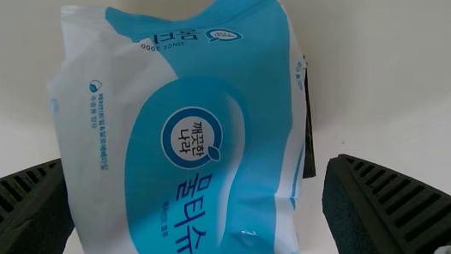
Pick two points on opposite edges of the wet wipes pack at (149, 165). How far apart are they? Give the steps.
Actual size ≈ 7.7 cm
Endpoints: (65, 179), (304, 142)
Apparent size = √((304 − 65)² + (179 − 142)²) = 242 px
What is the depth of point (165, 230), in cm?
10.4
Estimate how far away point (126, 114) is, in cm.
9.5
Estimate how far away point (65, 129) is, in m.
0.096
